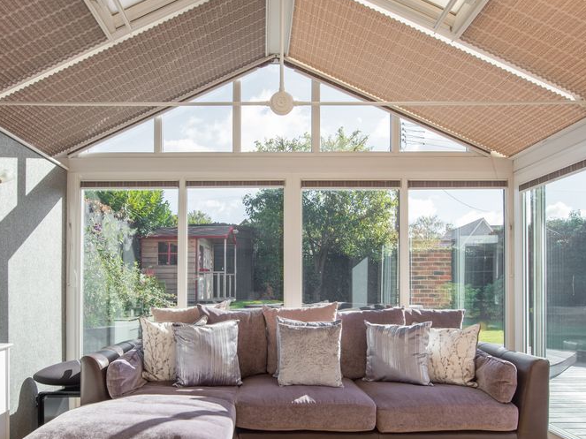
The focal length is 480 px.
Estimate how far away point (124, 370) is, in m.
2.973
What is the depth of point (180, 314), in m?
3.562
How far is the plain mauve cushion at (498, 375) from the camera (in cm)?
293.0
